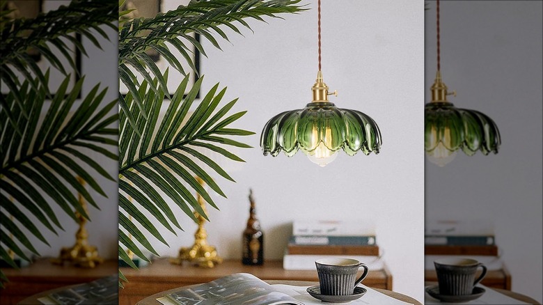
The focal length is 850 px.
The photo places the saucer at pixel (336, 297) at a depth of 199cm.
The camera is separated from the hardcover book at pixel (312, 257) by 204cm.
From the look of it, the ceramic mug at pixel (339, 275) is 201cm from the camera.
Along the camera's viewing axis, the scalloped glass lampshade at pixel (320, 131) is 203cm out.
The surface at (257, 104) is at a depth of 208cm.
